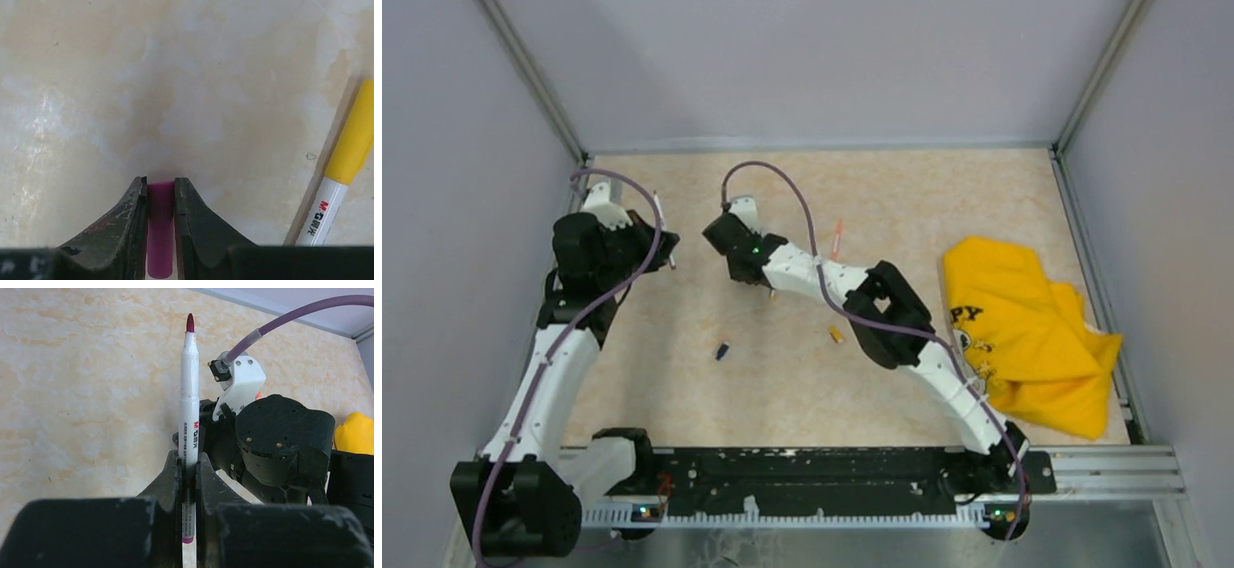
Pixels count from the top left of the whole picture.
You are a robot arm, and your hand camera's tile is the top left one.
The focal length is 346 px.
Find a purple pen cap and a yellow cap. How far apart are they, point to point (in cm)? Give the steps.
Purple pen cap: at (160, 231), depth ≈ 14.5 cm
Yellow cap: at (344, 159), depth ≈ 13.9 cm
Difference across the image ≈ 8.1 cm
Depth difference = 14.5 - 13.9 = 0.6 cm
Distance = sqrt(difference across the image^2 + depth difference^2) = sqrt(8.1^2 + 0.6^2) = 8.1 cm
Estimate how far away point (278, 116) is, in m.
0.147
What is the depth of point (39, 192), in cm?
15.7
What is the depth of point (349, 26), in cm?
14.2
